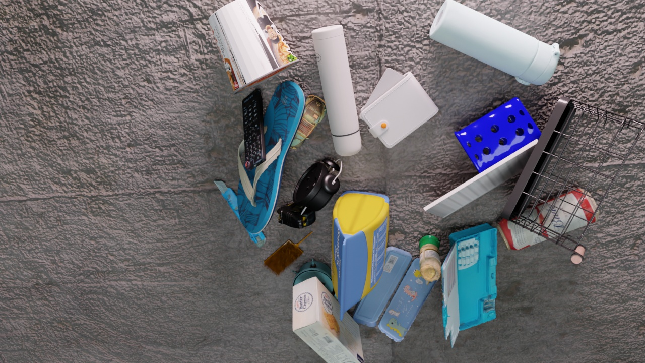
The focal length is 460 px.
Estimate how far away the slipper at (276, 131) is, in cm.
83.9
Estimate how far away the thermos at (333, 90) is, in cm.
80.8
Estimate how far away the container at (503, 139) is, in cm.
79.3
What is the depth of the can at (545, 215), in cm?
87.0
